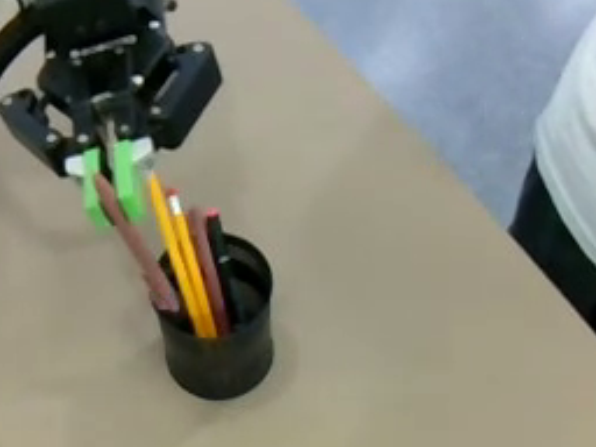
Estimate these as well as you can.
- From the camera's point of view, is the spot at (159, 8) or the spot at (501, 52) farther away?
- The spot at (501, 52).
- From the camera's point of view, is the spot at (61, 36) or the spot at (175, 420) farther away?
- The spot at (175, 420).
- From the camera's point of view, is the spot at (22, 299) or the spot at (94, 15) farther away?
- The spot at (22, 299).
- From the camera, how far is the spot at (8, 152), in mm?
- 748 mm.
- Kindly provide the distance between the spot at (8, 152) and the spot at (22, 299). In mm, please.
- 162 mm.
